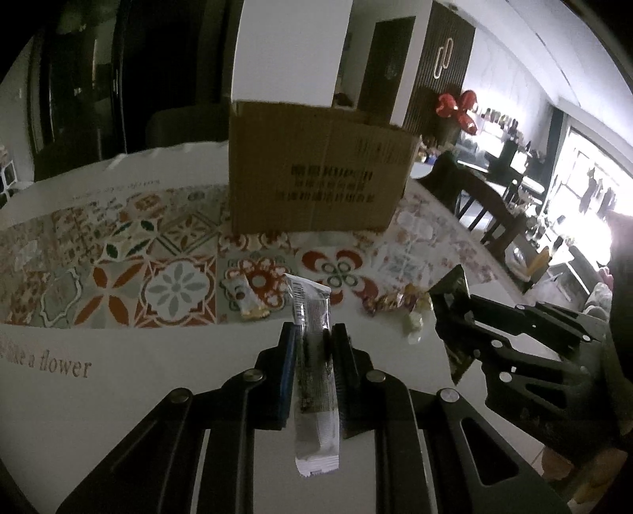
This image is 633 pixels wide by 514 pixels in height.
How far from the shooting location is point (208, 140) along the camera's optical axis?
23.07 inches

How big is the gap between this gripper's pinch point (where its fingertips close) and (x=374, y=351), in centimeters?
10.7

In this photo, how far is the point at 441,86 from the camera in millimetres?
1782

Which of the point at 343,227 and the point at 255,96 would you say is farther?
the point at 255,96

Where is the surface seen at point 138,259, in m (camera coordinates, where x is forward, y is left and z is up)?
(0.240, 0.213, 0.011)

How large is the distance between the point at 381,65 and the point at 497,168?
2190 mm

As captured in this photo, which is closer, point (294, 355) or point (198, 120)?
point (294, 355)

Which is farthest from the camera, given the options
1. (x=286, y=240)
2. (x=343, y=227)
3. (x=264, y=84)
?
(x=264, y=84)

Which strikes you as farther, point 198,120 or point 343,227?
point 198,120

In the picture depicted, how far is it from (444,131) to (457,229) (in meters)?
2.518

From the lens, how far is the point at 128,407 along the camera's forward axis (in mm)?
130

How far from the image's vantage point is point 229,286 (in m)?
0.238

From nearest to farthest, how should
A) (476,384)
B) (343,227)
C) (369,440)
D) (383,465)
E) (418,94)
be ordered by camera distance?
(383,465), (369,440), (476,384), (343,227), (418,94)

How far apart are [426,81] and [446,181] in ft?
6.972

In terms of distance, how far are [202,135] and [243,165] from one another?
0.506 m

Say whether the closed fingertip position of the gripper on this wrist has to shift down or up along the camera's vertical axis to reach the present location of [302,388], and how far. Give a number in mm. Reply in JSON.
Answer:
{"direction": "down", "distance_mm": 21}

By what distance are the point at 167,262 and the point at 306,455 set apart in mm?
245

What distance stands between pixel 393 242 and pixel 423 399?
29.8cm

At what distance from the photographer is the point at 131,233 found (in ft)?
0.885

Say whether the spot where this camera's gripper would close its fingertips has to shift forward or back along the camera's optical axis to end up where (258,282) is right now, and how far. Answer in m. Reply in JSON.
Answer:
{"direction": "forward", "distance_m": 0.119}

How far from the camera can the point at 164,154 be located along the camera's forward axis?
0.493 metres

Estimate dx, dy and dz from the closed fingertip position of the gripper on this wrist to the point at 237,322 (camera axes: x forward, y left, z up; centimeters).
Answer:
(8.0, 6.9, -1.4)

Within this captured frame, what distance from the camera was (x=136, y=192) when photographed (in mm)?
348

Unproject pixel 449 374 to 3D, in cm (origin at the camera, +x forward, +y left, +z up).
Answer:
(20.0, -13.5, -10.6)

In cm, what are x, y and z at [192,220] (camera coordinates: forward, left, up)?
(30.8, 17.1, 6.9)

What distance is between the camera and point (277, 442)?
14.3 centimetres

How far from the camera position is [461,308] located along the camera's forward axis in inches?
5.77
